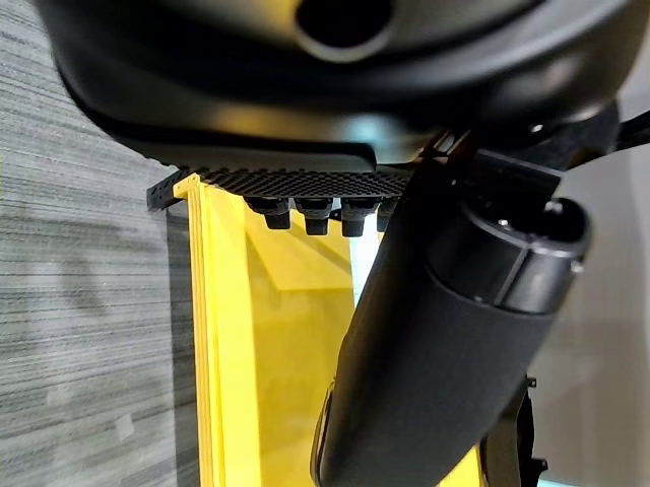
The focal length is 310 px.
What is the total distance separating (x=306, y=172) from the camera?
7.7 centimetres

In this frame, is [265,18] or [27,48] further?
[27,48]

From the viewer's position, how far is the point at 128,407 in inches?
23.05

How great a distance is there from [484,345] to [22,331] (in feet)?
2.236

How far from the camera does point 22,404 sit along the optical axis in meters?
0.467

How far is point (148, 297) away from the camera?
0.630m

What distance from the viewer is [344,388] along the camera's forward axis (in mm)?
86

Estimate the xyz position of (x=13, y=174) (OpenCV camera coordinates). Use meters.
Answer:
(-0.522, -0.130, 0.479)

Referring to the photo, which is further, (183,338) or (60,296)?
(183,338)

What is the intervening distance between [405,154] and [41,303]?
0.673 metres

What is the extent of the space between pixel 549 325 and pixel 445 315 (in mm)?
21

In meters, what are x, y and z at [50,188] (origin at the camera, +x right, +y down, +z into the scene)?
(-0.493, -0.114, 0.515)

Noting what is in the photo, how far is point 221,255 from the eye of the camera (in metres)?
0.566

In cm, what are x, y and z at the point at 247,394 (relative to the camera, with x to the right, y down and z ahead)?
(-17.4, 26.5, 57.9)

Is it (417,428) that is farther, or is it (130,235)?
(130,235)

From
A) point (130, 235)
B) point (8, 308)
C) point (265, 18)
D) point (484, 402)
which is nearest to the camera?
point (265, 18)

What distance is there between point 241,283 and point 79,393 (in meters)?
0.330

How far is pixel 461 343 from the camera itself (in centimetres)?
6.2

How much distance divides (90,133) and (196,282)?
1.135 ft

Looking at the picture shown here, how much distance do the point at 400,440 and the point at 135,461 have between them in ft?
2.435

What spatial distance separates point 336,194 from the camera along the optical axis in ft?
0.306

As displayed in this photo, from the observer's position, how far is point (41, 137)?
1.670 ft

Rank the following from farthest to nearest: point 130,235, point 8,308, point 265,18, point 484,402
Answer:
point 130,235 → point 8,308 → point 484,402 → point 265,18
